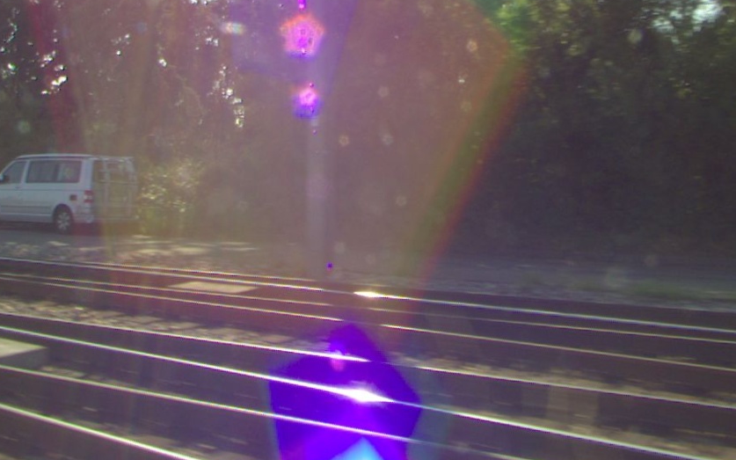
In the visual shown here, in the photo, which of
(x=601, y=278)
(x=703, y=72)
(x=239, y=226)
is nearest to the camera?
(x=601, y=278)

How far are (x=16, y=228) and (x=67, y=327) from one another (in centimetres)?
1684

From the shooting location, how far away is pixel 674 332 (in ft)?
25.9

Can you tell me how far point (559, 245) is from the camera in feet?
55.5

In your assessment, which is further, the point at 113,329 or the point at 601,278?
the point at 601,278

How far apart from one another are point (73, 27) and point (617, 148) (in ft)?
62.8

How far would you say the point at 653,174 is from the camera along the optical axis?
1607 centimetres

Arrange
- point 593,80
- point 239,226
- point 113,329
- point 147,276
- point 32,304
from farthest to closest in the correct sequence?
point 239,226, point 593,80, point 147,276, point 32,304, point 113,329

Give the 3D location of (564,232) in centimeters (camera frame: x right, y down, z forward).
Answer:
(394, 2, 1772)

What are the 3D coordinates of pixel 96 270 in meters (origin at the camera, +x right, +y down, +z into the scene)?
(-3.93, 0.56, 12.28)

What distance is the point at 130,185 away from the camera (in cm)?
2163

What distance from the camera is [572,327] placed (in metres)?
8.44

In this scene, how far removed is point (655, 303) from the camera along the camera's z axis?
9990 mm

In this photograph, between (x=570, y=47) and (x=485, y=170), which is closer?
(x=570, y=47)

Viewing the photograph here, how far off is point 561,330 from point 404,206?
11.4 m

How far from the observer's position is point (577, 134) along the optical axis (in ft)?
56.7

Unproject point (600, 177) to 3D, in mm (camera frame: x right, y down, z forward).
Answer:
(4458, -992, 16990)

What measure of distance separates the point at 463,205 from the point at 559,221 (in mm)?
2122

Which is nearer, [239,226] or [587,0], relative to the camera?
[587,0]

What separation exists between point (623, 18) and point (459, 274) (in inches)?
241

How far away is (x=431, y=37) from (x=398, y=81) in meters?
1.08

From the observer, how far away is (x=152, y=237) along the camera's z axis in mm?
20519

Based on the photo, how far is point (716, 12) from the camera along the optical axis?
53.1 ft
